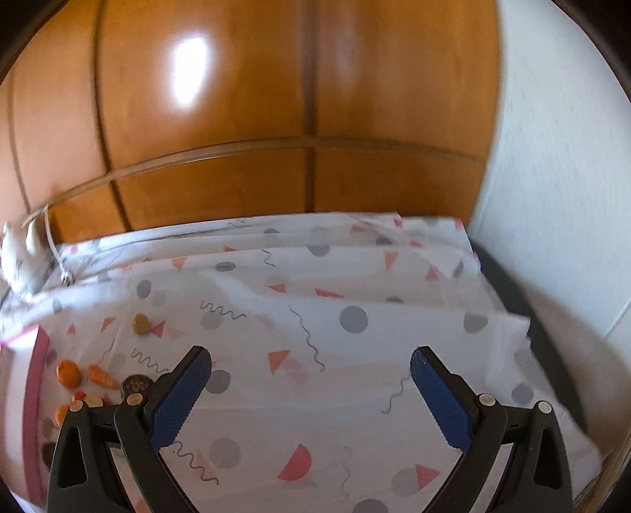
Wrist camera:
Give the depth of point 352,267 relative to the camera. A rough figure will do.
about 34 centimeters
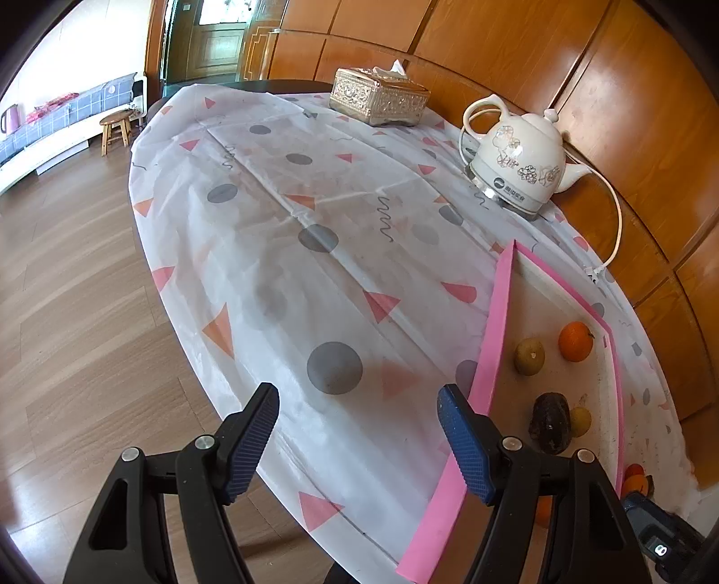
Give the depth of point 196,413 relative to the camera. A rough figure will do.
about 57 centimeters
